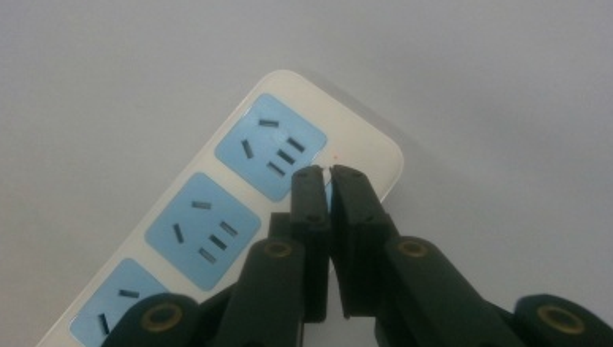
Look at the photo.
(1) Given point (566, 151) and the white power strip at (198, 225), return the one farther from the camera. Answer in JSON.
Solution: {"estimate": "point (566, 151)"}
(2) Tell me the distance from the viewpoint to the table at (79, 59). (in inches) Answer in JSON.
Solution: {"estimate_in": 6.9}
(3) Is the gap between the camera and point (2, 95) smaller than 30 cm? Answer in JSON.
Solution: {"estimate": true}
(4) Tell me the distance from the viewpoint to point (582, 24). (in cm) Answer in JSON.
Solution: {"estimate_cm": 18.3}
